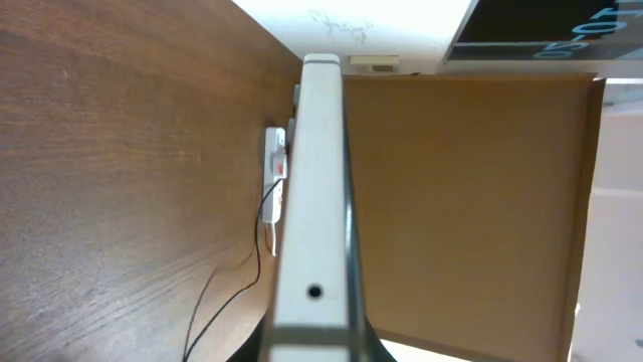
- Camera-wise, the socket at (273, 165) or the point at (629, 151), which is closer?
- the socket at (273, 165)
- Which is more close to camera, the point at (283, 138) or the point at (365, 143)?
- the point at (283, 138)
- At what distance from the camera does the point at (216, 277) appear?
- approximately 0.541 metres
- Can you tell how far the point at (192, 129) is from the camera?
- approximately 0.448 metres
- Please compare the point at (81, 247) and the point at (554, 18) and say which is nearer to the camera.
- the point at (81, 247)
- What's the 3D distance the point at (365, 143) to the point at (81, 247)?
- approximately 0.838 metres
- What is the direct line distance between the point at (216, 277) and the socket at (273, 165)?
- approximately 0.253 metres
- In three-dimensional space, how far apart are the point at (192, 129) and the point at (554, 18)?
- approximately 0.604 metres
